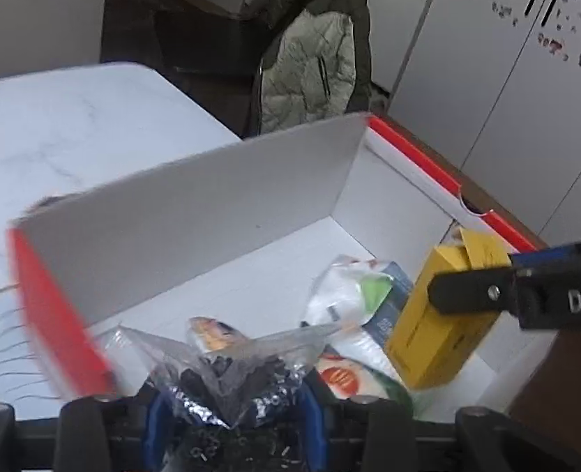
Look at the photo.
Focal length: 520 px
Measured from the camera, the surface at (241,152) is 32 cm away.
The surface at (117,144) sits 46 cm from the camera.
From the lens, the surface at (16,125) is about 44 cm away.
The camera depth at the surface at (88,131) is 47 cm.
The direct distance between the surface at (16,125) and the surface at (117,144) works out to 10 cm.
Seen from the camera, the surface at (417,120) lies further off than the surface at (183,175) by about 176 cm.
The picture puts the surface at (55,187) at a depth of 40 cm.
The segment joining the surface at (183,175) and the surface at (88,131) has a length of 23 cm.
